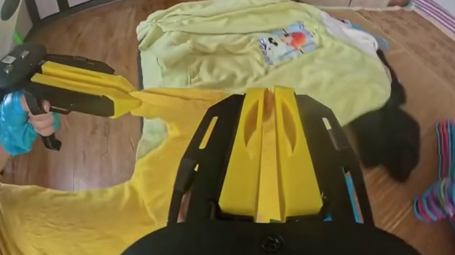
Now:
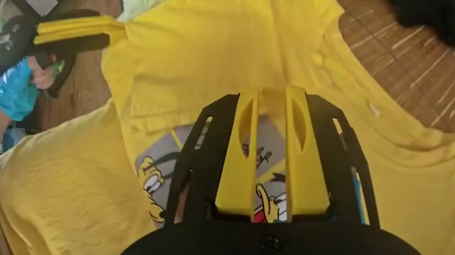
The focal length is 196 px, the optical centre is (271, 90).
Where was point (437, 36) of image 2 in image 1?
[389, 174]
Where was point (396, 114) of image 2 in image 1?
hidden
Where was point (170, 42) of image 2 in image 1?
hidden
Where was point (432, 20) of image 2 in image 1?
[388, 161]
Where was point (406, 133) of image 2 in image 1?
hidden
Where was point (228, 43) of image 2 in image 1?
hidden
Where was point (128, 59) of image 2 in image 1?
[167, 172]
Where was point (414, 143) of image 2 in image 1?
hidden
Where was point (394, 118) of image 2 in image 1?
hidden
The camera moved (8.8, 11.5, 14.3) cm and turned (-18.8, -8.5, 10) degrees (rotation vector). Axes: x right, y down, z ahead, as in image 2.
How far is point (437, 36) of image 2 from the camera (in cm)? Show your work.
Match in image 1: (389, 174)
Lens distortion: too large to triangulate
Depth by eye ≈ 28.6 cm
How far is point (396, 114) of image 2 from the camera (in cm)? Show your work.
Match in image 1: hidden, so can't triangulate
Depth by eye ≈ 23.2 cm
